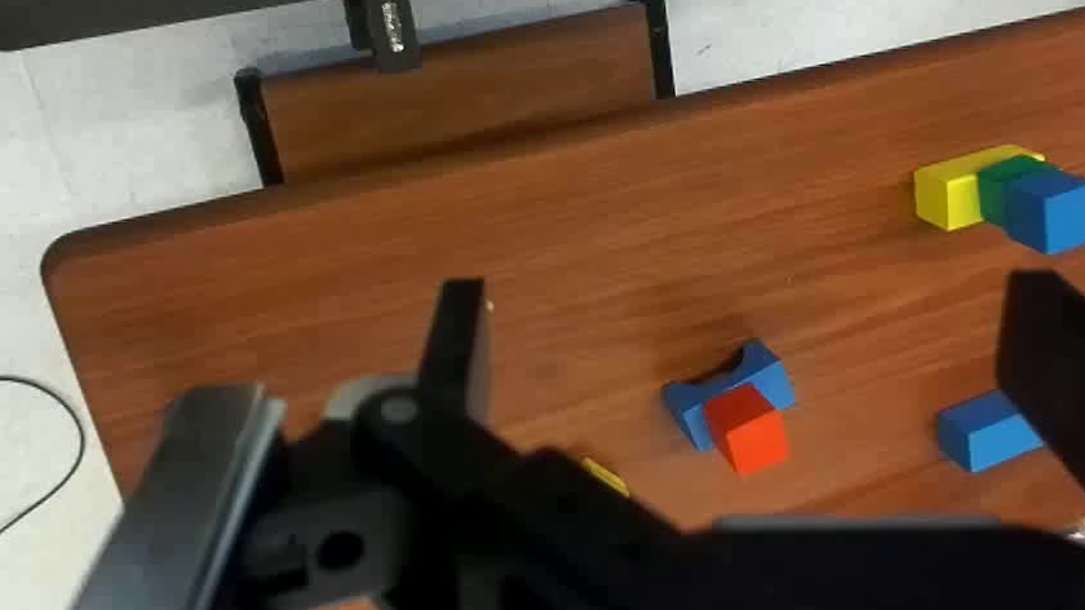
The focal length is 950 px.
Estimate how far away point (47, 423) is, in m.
1.200
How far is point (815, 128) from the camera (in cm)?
50.5
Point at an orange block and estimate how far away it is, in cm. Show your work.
Pixel: (745, 420)
Edge pixels: (731, 391), (765, 468)
Size in the image = sqrt((765 - 731)**2 + (468 - 391)**2) = 84 px
Real size ~ 4.2 cm
Depth = focal length * real size / size in the image = 950 * 4.2 / 84 = 47.5 cm
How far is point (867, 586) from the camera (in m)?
0.088
